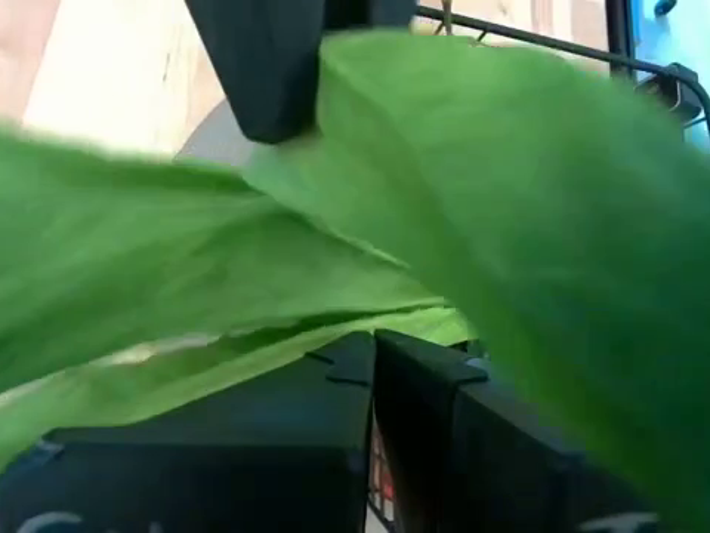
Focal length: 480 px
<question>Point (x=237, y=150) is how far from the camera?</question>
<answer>32.5 centimeters</answer>
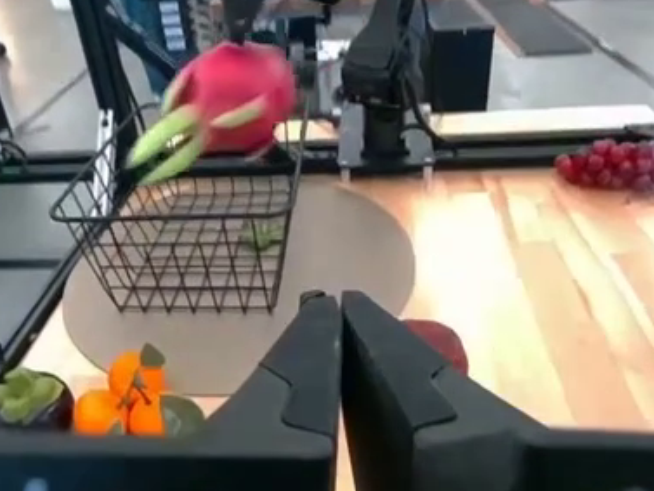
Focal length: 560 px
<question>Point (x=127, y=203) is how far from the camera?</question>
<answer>73.5 centimeters</answer>
